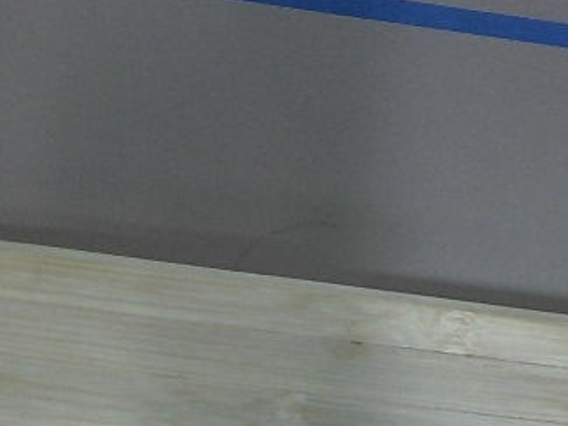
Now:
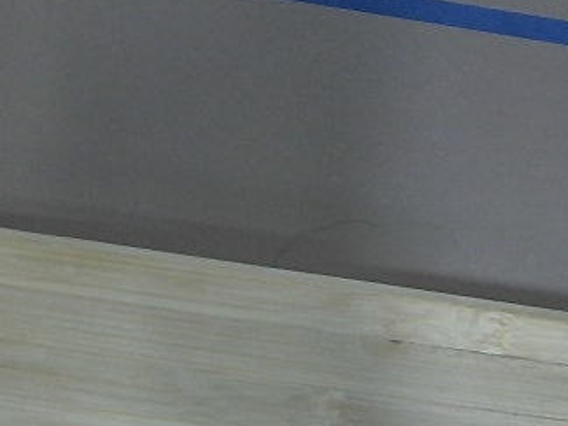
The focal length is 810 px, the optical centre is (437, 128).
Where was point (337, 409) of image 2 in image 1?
[299, 412]
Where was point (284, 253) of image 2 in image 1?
[246, 256]
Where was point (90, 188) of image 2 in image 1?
[49, 194]
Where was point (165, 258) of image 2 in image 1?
[124, 263]
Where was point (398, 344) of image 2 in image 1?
[360, 345]
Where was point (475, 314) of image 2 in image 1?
[437, 314]
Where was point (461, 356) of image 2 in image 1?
[424, 356]
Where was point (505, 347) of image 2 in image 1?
[468, 347]
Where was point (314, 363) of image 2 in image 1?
[275, 366]
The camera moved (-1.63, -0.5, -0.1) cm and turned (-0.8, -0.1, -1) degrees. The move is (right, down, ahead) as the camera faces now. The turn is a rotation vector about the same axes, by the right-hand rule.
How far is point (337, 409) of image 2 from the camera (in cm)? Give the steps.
In image 1: (299, 412)
Lens distortion: small
Corrected for the turn = (299, 412) rotated by (0.8, 0.1, 1) degrees = (296, 397)
Shift in x = 296 - 337 = -41 px
Pixels from centre = 296 - 437 = -141 px
Depth = (focal length × move right - pixels from centre × move ahead) / shift = (810 × (-1.63) - (-141) × (-0.1)) / (-41) = (-1320.3 - 14.1) / (-41) = -1334.4 / (-41) = 32.5 cm
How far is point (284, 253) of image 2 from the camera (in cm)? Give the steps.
In image 1: (246, 256)
Lens distortion: small
Corrected for the turn = (246, 256) rotated by (0.8, 0.1, 1) degrees = (246, 241)
Shift in x = 246 - 284 = -38 px
Pixels from centre = 246 - 437 = -191 px
Depth = (focal length × move right - pixels from centre × move ahead) / shift = (810 × (-1.63) - (-191) × (-0.1)) / (-38) = (-1320.3 - 19.1) / (-38) = -1339.4 / (-38) = 35.2 cm
